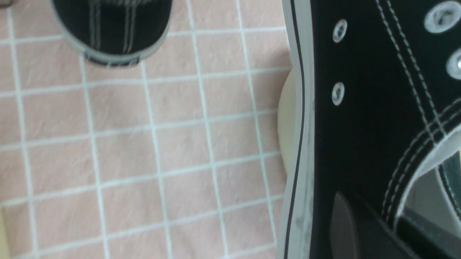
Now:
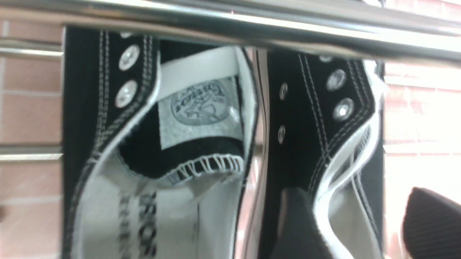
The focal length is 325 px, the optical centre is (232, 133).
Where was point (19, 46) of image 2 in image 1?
out of view
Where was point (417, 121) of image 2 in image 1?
out of view
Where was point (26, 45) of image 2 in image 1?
out of view
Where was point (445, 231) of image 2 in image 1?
on the gripper
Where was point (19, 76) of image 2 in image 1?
out of view
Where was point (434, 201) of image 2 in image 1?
on the gripper
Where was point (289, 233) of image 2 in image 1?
on the gripper
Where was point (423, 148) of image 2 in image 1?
out of view
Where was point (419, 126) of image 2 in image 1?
out of view
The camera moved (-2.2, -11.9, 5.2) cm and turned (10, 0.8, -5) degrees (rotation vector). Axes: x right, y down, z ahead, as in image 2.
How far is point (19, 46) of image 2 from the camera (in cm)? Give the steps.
In image 1: out of view, so can't triangulate
Depth by eye ≈ 23.1 cm
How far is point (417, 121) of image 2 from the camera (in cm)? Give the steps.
In image 1: out of view, so can't triangulate
Depth by eye ≈ 36.2 cm
